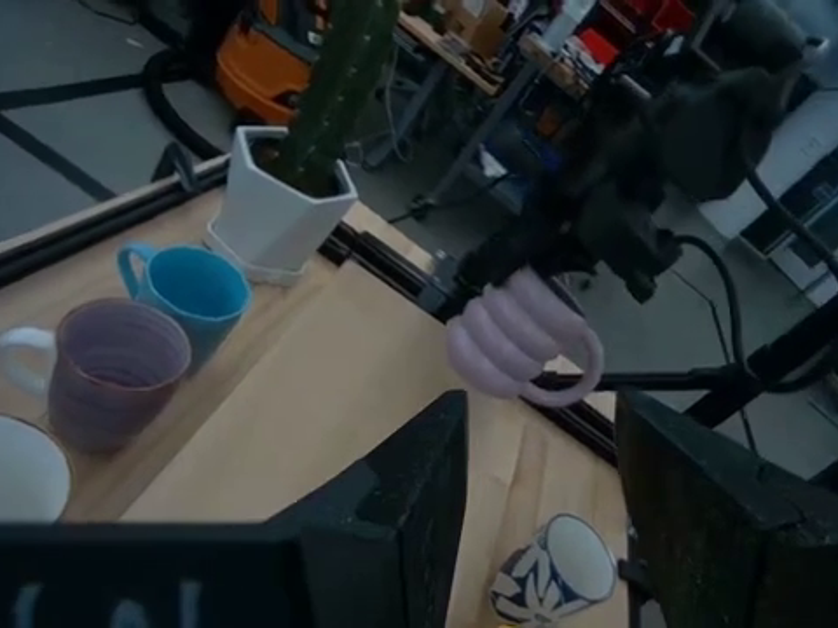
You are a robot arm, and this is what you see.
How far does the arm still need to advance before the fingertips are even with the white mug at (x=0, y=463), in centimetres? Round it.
Something like 16cm.
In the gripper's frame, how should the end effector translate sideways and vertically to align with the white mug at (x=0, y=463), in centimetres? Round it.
Go 28cm to the left and 12cm down.
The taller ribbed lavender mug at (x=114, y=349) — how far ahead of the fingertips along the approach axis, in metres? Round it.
About 0.30m.
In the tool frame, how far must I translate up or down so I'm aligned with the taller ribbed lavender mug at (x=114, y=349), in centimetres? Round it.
Move 12cm down.
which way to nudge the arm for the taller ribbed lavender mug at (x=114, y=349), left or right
Left, I think.
